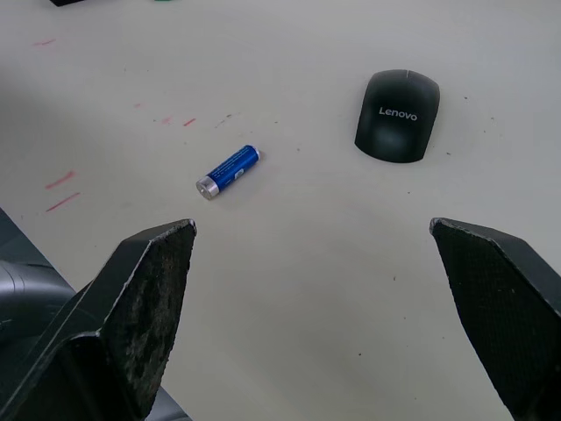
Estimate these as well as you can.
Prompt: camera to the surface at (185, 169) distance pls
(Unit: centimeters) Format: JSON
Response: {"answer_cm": 24.3}

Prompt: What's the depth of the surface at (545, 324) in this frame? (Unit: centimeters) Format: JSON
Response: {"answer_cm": 5.8}

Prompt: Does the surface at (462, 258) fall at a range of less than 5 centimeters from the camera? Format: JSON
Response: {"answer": false}

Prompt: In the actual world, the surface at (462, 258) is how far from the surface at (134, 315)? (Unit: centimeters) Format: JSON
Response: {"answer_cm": 7.7}

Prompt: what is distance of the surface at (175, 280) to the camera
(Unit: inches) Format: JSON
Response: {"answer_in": 3.3}

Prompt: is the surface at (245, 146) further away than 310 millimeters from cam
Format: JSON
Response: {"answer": false}

